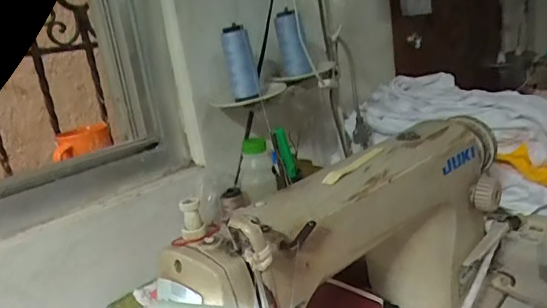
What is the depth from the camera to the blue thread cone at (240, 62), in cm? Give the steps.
Opposite edges: (232, 23), (249, 99)
True span across the line of sight ≈ 12.2 cm
Apparent span = √((249 - 232)² + (99 - 23)²) = 78 px
Focal length ≈ 460 px
Depth = focal length · true span / apparent span = 460 · 12.2 / 78 = 71.9 cm
